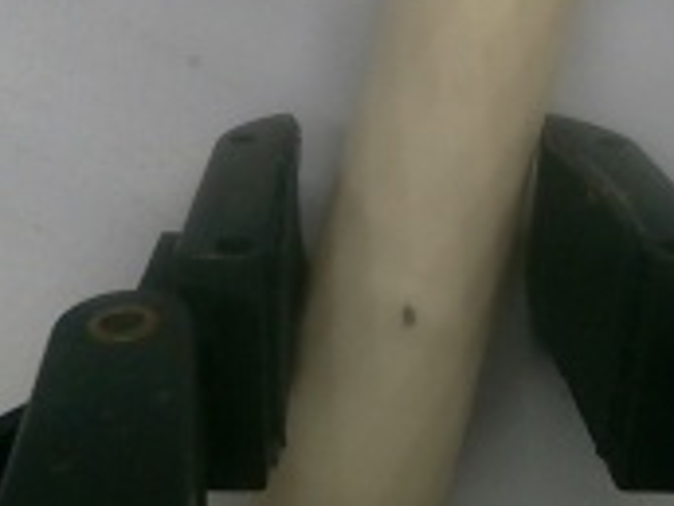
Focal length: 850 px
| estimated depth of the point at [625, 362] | 8 cm |
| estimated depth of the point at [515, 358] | 11 cm |
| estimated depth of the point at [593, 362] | 8 cm |
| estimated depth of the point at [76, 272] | 11 cm |
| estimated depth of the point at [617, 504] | 11 cm |
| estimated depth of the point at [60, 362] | 6 cm |
